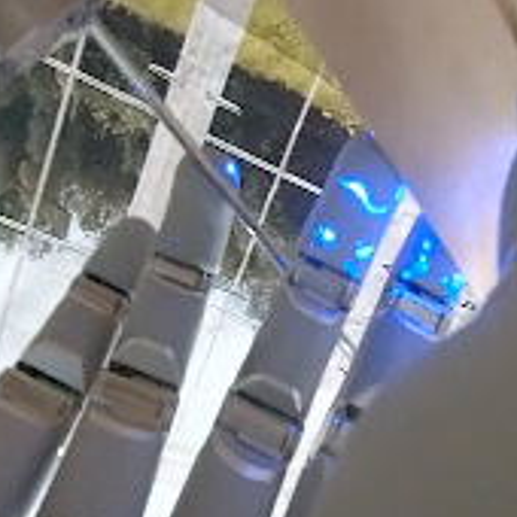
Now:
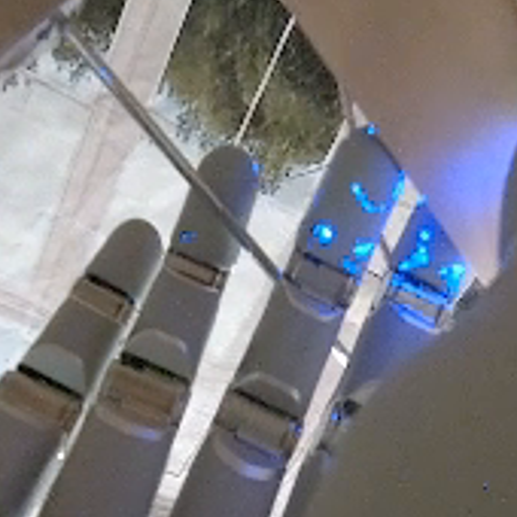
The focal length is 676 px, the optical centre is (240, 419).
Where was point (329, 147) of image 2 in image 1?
hidden
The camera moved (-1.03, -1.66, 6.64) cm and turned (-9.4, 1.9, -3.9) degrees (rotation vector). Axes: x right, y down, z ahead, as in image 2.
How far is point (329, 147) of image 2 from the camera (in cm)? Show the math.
In image 1: hidden, so can't triangulate
Estimated depth ≈ 57.2 cm
